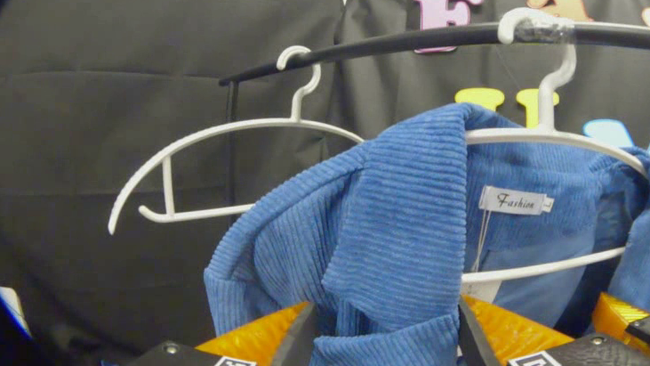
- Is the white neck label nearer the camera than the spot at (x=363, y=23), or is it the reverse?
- the white neck label
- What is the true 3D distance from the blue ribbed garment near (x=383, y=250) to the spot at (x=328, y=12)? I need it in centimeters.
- 128.4 cm
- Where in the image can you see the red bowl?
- red bowl not found
